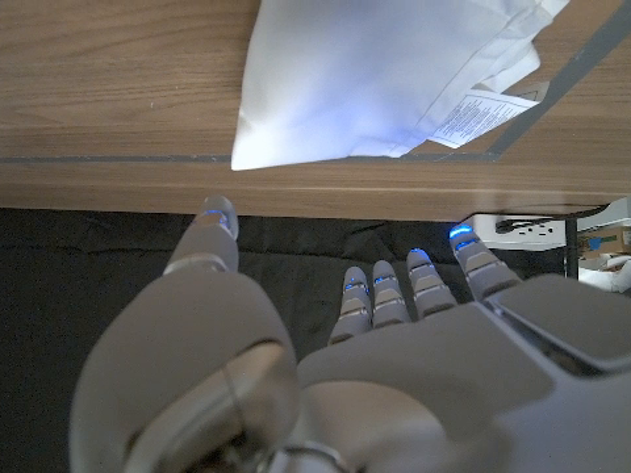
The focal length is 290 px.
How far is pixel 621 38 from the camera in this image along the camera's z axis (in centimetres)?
16.9

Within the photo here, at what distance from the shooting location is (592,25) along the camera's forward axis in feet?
0.534

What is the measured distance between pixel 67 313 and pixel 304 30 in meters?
0.978

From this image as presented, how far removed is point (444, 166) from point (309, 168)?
15.8 centimetres

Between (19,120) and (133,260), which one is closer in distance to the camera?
(19,120)

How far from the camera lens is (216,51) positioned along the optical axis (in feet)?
0.645

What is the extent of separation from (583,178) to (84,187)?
2.378 feet

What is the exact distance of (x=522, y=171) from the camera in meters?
0.336

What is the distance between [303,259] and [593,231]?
53.97 inches

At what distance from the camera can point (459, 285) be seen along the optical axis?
2.053ft

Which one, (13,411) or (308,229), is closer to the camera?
(308,229)

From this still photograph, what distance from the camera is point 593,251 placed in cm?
127.5

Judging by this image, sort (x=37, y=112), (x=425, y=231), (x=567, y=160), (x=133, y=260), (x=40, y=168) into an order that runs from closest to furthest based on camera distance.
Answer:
1. (x=37, y=112)
2. (x=567, y=160)
3. (x=40, y=168)
4. (x=425, y=231)
5. (x=133, y=260)

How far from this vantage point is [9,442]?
80.6 cm

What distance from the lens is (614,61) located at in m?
0.185

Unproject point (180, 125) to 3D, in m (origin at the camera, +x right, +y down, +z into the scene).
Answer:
(-0.132, -0.099, 0.287)

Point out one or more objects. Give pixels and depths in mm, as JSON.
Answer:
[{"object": "napkin", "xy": [388, 72], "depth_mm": 169}]

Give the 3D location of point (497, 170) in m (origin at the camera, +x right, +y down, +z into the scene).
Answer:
(0.205, -0.068, 0.336)
